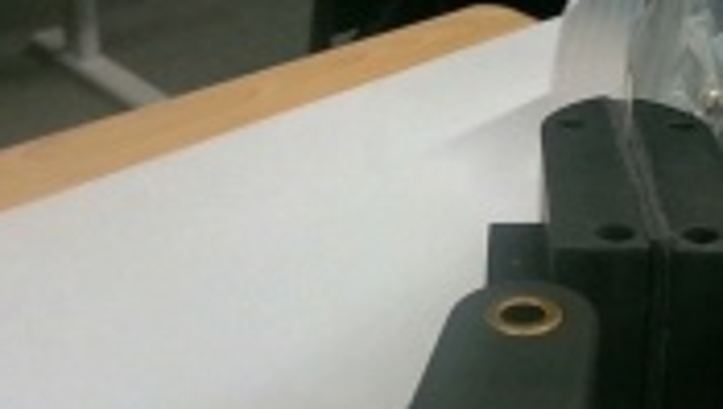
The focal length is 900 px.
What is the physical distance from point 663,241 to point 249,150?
385 millimetres

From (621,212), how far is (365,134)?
393 mm

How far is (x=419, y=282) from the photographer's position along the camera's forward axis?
0.381 m

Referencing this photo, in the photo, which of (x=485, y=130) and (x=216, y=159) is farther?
(x=485, y=130)

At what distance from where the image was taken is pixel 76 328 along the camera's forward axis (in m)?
0.349

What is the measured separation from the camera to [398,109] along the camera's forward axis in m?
0.508

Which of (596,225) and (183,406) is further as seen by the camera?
(183,406)

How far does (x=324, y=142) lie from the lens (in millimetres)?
473

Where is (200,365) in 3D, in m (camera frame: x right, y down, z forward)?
(-0.054, 0.057, 0.337)

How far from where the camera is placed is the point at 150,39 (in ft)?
6.625

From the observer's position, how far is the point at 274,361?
33.9 cm

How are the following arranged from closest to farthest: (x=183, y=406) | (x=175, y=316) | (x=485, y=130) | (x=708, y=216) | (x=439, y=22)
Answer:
(x=708, y=216) < (x=183, y=406) < (x=175, y=316) < (x=485, y=130) < (x=439, y=22)

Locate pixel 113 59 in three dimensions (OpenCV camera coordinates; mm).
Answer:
(-469, -284, 1903)

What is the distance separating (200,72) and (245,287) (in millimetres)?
1577

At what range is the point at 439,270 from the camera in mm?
389

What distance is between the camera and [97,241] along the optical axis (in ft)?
1.287

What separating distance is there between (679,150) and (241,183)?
340 millimetres

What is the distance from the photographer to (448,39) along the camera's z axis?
2.106 feet

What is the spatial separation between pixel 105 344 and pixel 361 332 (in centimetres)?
8.9

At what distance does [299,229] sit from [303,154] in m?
0.064

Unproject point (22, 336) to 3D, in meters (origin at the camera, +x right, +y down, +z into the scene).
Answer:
(-0.115, 0.046, 0.345)

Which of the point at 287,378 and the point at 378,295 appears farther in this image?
the point at 378,295

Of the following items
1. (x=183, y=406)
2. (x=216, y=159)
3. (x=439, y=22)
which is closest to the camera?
(x=183, y=406)
